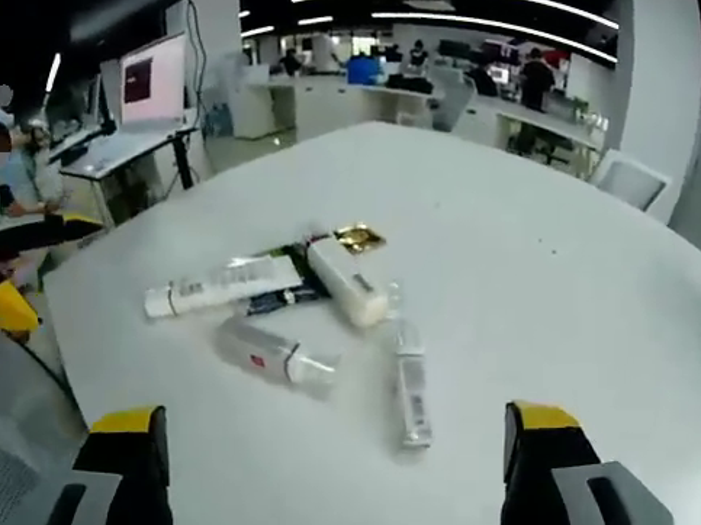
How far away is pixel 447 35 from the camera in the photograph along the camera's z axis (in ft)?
13.488

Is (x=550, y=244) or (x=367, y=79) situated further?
(x=367, y=79)

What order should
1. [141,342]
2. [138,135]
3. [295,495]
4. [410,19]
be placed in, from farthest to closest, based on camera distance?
[410,19] > [138,135] > [141,342] > [295,495]

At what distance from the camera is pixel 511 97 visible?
3.711m

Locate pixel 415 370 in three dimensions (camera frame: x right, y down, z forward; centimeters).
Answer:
(5.5, 9.0, 24.3)

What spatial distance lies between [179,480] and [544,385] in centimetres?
35.2

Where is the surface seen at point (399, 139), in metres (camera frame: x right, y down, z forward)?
(0.158, -0.386, 0.909)

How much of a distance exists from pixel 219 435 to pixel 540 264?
0.471 metres

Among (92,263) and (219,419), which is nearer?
(219,419)

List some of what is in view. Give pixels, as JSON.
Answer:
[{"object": "clear bottle", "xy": [411, 385]}]

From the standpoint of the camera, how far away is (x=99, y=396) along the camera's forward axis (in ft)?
0.722

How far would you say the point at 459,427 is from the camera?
226 millimetres

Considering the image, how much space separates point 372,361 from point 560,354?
0.220 metres

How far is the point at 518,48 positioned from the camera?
3351mm

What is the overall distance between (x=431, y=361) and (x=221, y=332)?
207 millimetres

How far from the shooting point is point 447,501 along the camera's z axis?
0.174m

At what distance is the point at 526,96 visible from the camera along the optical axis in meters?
3.029

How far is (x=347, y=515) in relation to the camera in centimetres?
16.8
